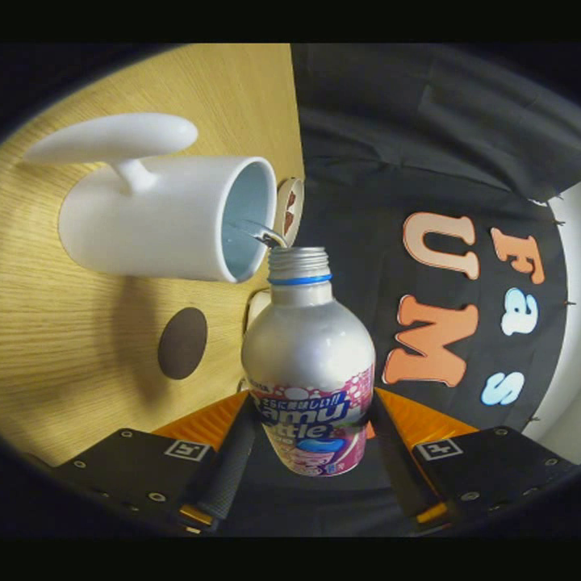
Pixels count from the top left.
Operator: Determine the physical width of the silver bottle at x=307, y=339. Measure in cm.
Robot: 6.0 cm.
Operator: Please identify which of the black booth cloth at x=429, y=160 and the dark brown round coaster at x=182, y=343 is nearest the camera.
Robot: The dark brown round coaster.
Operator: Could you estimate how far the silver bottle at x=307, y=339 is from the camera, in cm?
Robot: 10.5 cm.
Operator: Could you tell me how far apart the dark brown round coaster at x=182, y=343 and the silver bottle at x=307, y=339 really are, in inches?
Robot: 9.0 in.
